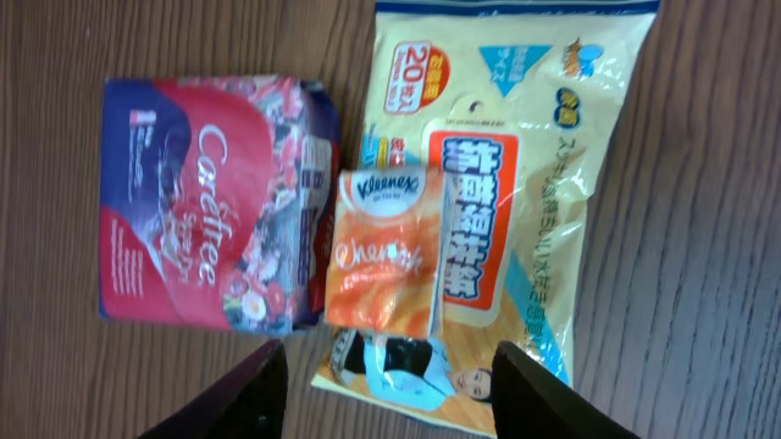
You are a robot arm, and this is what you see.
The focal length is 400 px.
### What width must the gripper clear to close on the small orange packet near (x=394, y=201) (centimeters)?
Around 5.3 cm

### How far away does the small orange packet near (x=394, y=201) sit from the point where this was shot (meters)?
Around 0.184 m

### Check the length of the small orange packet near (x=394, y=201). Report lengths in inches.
Around 3.0 in

